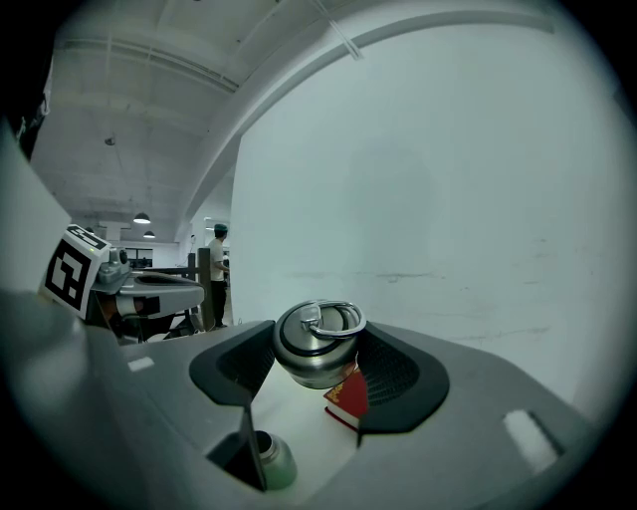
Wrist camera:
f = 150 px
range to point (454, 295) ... 25.1 cm.
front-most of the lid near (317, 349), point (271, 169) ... The lid near (317, 349).
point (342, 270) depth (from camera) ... 42.1 cm.
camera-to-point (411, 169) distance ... 30.8 cm.
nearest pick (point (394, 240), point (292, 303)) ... Point (394, 240).
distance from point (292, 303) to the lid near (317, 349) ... 50.1 cm.
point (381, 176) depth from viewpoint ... 35.5 cm.
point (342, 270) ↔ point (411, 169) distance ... 32.1 cm.
